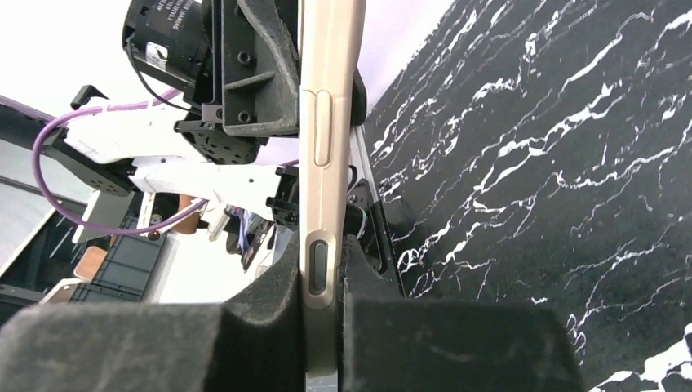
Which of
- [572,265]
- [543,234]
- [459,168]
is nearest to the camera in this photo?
[572,265]

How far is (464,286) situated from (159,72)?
321 mm

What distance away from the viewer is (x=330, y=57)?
79 mm

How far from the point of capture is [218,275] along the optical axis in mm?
2373

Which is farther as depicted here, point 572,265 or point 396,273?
point 396,273

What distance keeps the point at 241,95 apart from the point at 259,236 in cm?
83.6

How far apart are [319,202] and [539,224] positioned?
10.52 inches

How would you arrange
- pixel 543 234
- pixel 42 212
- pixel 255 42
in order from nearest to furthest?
pixel 255 42, pixel 543 234, pixel 42 212

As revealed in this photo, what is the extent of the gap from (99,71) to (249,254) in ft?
1.809

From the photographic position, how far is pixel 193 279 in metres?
2.321

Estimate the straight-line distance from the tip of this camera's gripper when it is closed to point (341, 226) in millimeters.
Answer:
55

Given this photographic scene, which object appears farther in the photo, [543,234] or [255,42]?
[543,234]

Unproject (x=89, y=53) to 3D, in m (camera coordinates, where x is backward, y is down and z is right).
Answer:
(-0.606, -0.253, -0.446)

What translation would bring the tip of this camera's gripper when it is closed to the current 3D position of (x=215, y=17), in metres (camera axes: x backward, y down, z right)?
(-0.041, -0.116, -0.064)

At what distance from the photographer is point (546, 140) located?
0.326 metres

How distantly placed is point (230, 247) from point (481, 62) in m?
1.510

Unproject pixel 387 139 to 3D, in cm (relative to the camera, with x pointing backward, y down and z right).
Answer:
(-59.9, -10.2, 6.8)

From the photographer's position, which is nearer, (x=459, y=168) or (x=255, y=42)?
(x=255, y=42)

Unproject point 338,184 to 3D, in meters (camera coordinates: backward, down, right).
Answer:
(-0.090, -0.004, -0.002)

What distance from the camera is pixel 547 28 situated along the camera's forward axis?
379mm

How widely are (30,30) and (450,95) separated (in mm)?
685

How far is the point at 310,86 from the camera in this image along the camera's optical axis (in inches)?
3.19

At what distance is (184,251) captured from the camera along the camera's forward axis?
2412 mm

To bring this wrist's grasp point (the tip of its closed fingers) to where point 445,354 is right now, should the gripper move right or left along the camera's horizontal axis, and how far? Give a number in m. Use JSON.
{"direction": "right", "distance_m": 0.016}

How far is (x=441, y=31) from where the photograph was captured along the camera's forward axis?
0.585 metres

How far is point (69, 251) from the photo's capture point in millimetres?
2493

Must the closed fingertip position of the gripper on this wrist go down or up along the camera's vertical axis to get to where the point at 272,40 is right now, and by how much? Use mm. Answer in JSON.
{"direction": "up", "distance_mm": 81}
